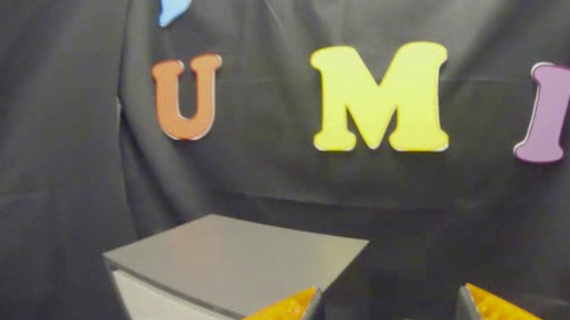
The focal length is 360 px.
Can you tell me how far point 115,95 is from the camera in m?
1.136

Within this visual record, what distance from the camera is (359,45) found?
30.39 inches

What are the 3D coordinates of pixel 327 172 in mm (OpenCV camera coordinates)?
(104, 36, 876)

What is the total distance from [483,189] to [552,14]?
490mm

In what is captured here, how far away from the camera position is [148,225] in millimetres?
1248

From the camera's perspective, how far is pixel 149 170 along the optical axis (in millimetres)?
1184

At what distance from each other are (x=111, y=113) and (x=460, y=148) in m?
1.105

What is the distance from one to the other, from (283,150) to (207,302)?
23.06 inches

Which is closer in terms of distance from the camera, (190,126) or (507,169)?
(507,169)

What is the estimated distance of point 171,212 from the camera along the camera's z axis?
1174 mm

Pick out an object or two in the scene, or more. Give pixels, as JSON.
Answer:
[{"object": "grey-topped white cabinet", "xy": [225, 270]}]

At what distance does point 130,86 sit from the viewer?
112.0 centimetres

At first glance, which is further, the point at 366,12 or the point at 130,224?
the point at 130,224

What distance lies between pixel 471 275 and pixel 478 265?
0.039m

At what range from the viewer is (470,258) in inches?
29.42

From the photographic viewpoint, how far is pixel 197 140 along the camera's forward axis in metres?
1.063

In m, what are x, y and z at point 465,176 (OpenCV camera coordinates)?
(0.396, 0.043, 0.716)
